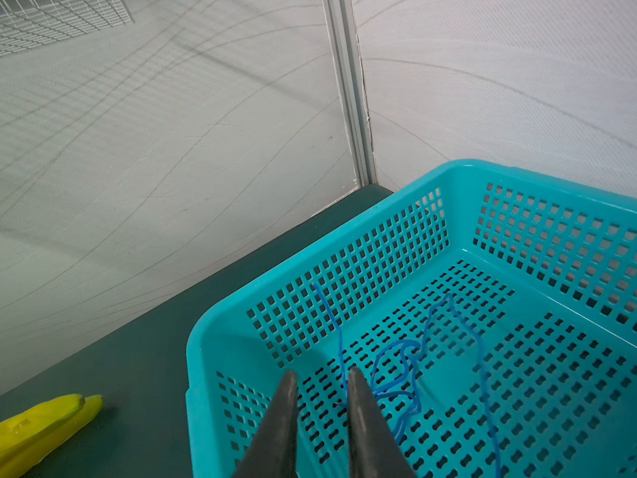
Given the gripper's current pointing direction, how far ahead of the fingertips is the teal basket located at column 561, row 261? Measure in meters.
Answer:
0.16 meters
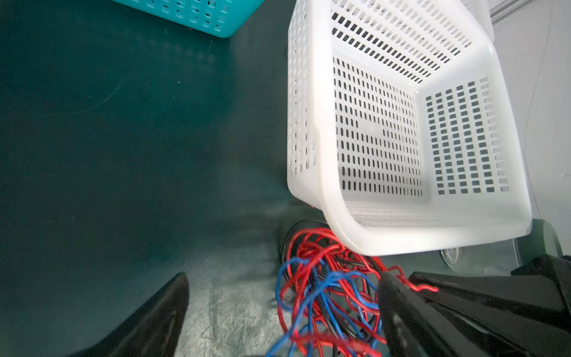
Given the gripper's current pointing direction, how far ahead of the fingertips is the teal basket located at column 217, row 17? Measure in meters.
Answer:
0.14 meters
